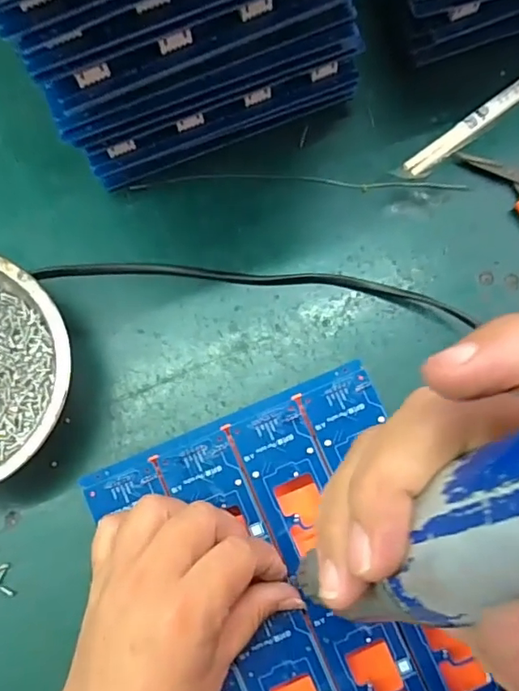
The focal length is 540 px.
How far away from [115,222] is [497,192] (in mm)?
227

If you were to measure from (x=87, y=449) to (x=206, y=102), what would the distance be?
0.200 m

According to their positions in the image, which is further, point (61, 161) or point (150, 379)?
point (61, 161)

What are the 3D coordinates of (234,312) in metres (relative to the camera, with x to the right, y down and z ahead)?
(-0.014, -0.017, 0.317)

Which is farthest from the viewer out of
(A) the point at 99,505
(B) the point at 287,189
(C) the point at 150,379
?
(B) the point at 287,189

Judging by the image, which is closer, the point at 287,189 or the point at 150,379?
the point at 150,379

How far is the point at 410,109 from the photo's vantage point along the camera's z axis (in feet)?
1.135

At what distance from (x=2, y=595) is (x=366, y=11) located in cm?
39.7

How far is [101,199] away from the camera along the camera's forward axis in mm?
336

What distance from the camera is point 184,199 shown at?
33.3 centimetres

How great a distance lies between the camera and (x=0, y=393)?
0.944ft

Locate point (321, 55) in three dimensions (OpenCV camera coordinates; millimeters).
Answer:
(34, -154, 313)

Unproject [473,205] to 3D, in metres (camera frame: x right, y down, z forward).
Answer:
(0.127, -0.081, 0.328)

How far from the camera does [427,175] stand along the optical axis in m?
0.331

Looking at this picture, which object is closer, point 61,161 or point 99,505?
point 99,505

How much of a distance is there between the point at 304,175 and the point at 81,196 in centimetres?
13.4

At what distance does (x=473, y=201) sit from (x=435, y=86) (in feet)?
0.257

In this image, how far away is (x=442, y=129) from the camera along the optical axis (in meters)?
0.338

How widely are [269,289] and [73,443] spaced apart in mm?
142

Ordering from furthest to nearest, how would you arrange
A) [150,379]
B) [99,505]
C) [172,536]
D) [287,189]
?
[287,189]
[150,379]
[99,505]
[172,536]

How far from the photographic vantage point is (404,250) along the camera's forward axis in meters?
0.324

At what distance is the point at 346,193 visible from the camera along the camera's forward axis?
1.093 feet

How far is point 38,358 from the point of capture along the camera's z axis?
288 mm
